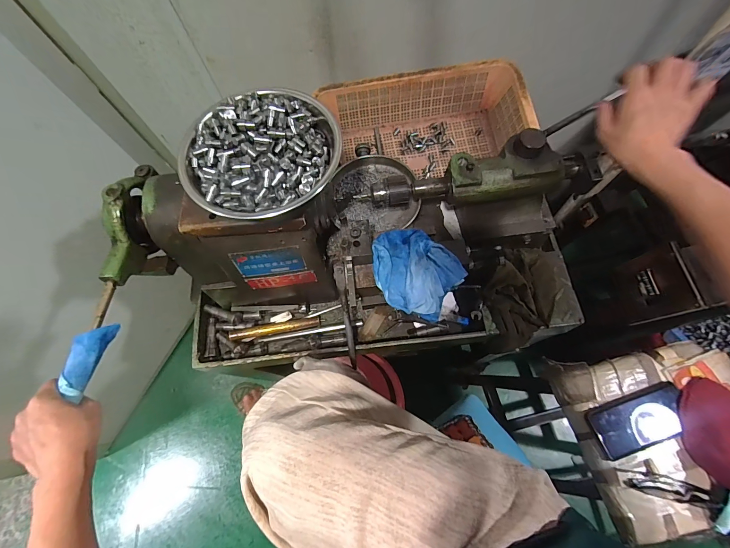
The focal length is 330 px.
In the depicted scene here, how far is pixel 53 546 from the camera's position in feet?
0.860

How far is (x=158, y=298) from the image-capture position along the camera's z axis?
109.1 cm

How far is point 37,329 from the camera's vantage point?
2.548 ft

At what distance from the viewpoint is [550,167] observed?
42.9cm

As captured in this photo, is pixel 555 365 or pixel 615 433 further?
pixel 555 365

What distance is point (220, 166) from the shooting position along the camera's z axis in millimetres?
333

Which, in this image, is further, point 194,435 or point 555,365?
point 194,435

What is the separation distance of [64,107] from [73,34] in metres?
0.148

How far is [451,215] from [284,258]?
0.283m

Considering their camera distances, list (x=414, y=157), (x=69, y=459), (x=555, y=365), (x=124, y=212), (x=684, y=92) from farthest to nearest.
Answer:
(x=414, y=157) > (x=555, y=365) > (x=124, y=212) > (x=684, y=92) > (x=69, y=459)

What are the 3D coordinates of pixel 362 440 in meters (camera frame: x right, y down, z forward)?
(-0.003, 0.182, 0.357)

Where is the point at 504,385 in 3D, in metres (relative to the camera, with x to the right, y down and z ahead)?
(0.432, 0.346, 1.013)

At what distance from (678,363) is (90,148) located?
1.256 metres

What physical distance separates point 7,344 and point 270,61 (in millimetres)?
870

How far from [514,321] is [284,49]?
70.8 cm

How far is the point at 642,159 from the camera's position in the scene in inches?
13.73

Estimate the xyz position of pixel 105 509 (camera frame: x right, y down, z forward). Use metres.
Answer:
(-0.900, 0.813, 1.134)

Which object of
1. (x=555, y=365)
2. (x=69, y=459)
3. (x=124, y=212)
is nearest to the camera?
(x=69, y=459)

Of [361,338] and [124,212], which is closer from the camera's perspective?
[124,212]

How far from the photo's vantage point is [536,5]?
84.0cm

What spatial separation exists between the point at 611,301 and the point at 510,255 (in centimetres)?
57.9

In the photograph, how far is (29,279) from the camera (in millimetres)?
731

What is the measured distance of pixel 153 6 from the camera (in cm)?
58.4
